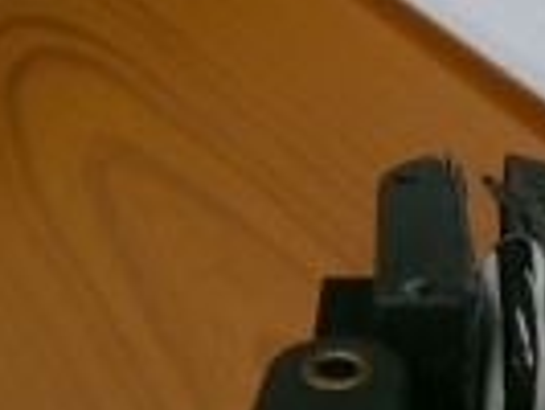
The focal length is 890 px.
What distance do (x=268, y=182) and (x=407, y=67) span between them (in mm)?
68

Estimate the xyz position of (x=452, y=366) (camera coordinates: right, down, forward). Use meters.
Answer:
(0.016, 0.014, 0.077)

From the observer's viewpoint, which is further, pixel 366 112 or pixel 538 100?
pixel 366 112

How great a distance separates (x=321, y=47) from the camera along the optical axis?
1.109 ft

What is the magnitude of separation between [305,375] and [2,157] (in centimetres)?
29.0

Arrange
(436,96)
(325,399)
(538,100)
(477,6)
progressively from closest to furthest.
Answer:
(325,399), (538,100), (436,96), (477,6)

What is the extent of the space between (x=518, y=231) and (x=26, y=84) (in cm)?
30.3

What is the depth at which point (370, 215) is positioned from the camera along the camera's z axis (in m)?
0.287

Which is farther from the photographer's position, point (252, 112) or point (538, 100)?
point (252, 112)

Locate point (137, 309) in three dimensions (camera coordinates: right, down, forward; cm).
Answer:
(-4.1, 3.2, 28.6)

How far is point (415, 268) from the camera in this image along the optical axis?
0.273 feet

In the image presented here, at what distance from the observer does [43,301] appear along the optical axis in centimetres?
29.7

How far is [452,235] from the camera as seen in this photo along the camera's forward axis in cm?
8.8

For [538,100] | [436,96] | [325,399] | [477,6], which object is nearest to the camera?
[325,399]

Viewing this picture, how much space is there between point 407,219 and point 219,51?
26.7 centimetres

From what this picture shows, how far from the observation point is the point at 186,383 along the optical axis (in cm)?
26.6

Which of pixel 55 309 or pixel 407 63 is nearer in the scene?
pixel 55 309

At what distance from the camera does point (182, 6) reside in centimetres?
37.2

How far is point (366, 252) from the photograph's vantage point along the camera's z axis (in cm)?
27.8

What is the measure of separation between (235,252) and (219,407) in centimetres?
5.3

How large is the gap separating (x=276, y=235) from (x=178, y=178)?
46 mm

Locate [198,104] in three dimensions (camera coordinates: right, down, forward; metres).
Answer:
(-0.026, -0.037, 0.335)

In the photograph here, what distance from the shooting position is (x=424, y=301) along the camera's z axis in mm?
77
